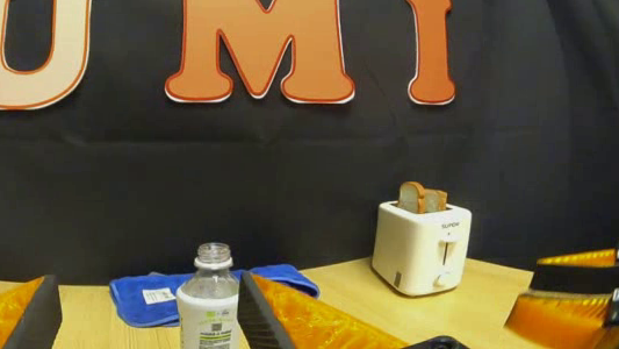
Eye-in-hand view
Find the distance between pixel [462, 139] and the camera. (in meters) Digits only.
0.861
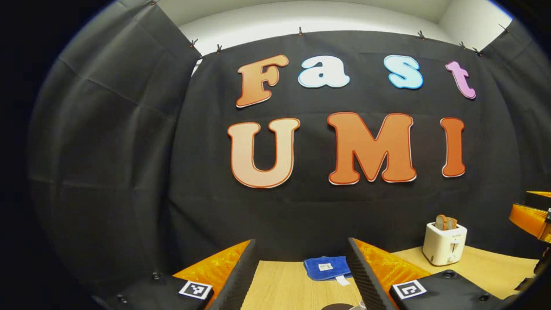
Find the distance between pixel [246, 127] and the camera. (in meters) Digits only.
0.756
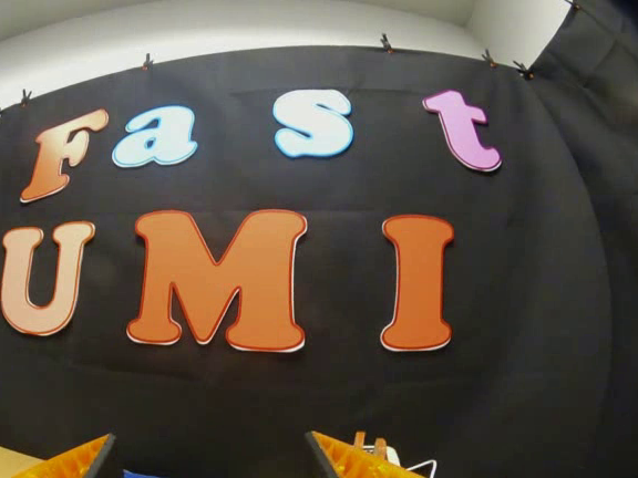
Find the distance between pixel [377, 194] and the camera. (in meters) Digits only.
0.678
